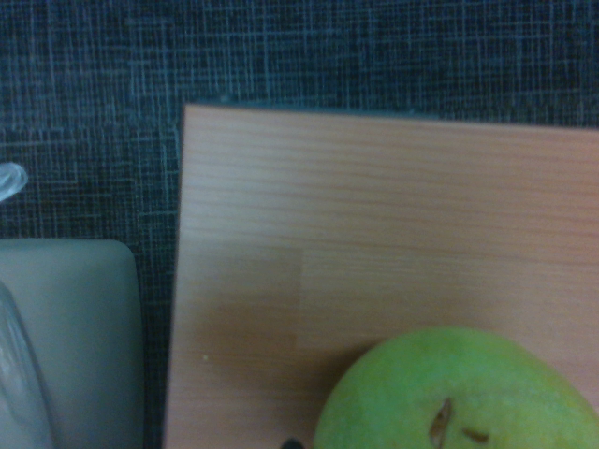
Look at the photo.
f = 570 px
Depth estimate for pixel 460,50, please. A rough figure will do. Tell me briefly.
In camera coordinates, pixel 460,50 has a depth of 28 centimeters.
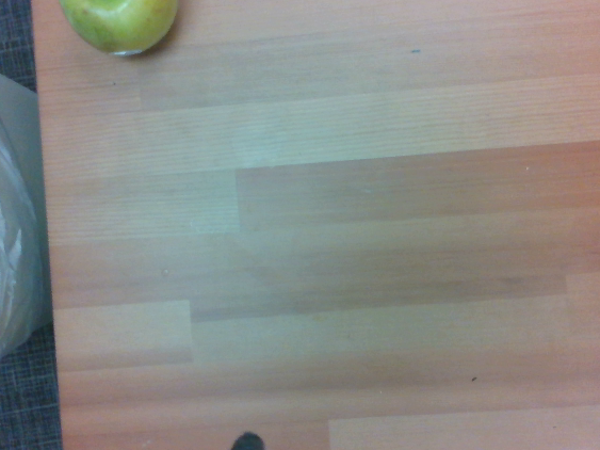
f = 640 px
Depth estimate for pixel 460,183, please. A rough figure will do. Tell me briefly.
In camera coordinates, pixel 460,183 has a depth of 44 centimeters.
